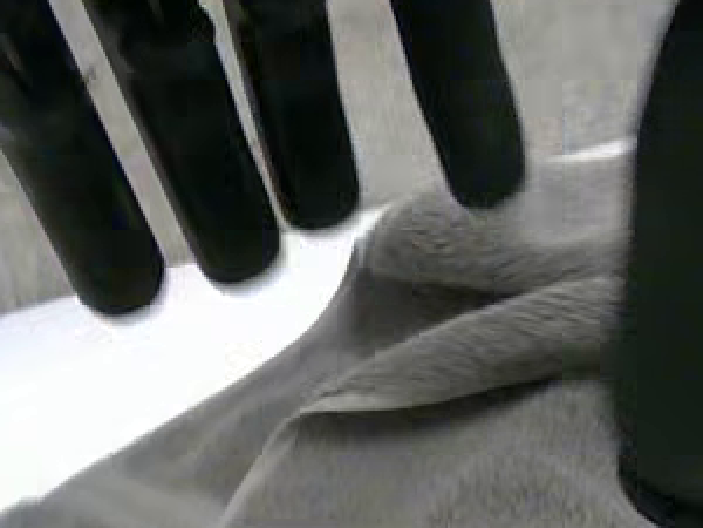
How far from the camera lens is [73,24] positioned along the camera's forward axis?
2.234 ft

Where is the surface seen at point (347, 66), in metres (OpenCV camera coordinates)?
(-0.002, -0.164, 0.792)

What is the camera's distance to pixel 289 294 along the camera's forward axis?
2.133 ft

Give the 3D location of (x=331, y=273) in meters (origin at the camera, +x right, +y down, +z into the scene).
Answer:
(-0.014, 0.008, 0.677)

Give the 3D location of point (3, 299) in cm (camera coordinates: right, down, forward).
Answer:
(-25.0, 2.7, 68.2)

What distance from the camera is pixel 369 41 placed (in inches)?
31.44

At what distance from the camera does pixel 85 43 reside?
27.01 inches

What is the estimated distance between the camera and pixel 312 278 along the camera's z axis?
26.49 inches

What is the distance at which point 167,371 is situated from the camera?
1.845 feet

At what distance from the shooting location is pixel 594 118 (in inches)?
36.89

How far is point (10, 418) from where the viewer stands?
529 mm

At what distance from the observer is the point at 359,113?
0.803 meters
